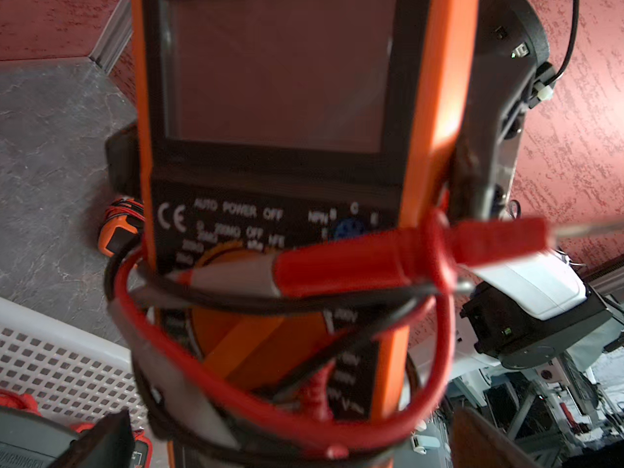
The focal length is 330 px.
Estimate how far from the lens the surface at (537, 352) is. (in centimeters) Approx. 36.1 cm.
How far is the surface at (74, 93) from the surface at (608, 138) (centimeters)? Approx. 100.4 cm.
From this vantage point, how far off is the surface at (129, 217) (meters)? Approx. 0.455 m.
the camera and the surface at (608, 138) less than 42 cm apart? No.
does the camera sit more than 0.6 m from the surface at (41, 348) No.
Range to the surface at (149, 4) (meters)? Approx. 0.080 m.
